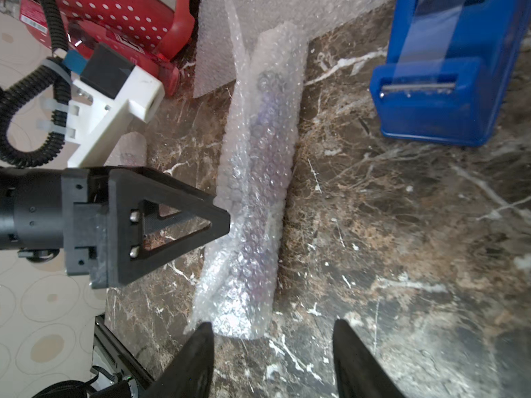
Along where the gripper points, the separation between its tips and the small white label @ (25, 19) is 27 cm.
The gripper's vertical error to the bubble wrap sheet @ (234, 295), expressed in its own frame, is 7 cm down.
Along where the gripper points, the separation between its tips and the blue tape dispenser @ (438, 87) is 5 cm.
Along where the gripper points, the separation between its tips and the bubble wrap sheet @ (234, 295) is 8 cm.
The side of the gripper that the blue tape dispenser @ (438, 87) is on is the right.
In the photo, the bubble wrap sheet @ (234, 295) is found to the left of the gripper.
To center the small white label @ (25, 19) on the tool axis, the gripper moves 30 cm to the left and 15 cm up.
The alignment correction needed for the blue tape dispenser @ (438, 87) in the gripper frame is 7 cm to the right and 9 cm up.
